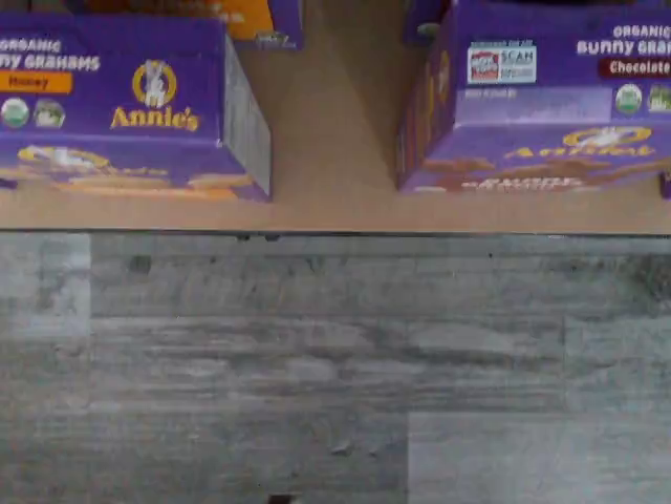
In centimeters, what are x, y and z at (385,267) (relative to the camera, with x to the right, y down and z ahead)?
(3.3, 0.3, 50.4)

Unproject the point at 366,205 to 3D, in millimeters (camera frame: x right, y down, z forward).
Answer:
(15, -40, 434)

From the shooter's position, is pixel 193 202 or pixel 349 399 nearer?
pixel 193 202

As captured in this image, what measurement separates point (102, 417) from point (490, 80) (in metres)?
0.404

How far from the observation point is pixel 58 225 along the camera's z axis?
1.414 ft

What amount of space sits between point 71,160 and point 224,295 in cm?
24.8

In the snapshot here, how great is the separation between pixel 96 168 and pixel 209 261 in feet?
0.735

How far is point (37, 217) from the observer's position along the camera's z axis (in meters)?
0.430

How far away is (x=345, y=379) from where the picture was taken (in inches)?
19.71

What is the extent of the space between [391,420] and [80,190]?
0.284 m

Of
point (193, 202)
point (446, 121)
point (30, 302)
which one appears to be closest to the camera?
point (446, 121)

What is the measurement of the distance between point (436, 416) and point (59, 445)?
11.64 inches

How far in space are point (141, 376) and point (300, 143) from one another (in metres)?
0.223

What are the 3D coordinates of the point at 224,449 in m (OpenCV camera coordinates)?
(-0.094, 0.146, 0.498)

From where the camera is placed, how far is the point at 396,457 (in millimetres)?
500

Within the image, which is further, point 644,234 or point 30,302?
point 30,302

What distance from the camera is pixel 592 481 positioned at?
1.652 feet

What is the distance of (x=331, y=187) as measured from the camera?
0.433 meters

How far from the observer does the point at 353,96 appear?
0.433 metres

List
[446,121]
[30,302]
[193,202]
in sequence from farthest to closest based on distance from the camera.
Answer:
[30,302], [193,202], [446,121]

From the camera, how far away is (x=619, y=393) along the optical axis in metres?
0.505

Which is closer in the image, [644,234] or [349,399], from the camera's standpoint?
[644,234]

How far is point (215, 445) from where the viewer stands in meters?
0.497
